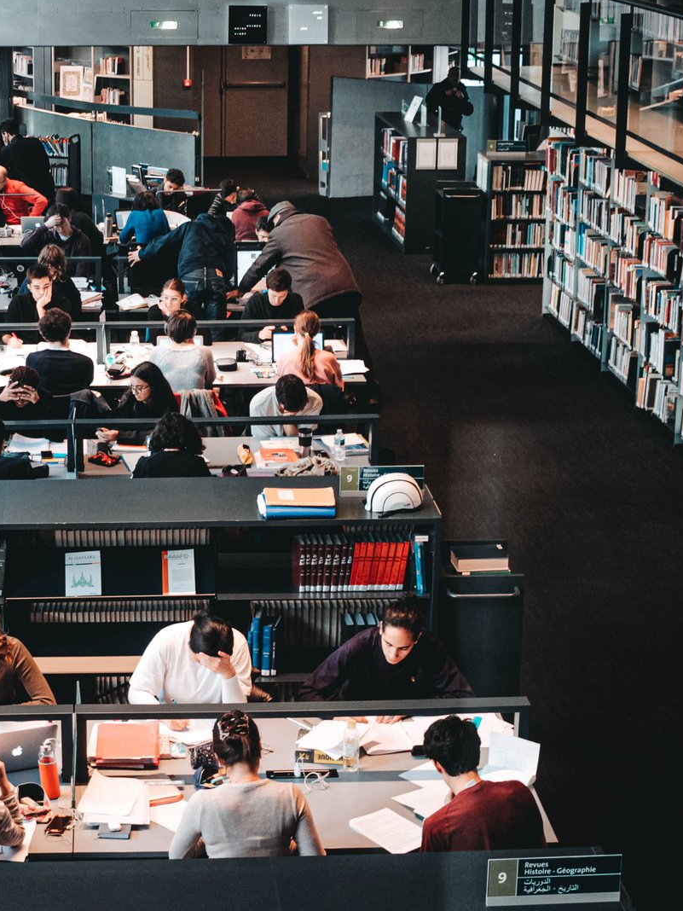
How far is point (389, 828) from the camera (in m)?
5.344
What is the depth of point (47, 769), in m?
5.523
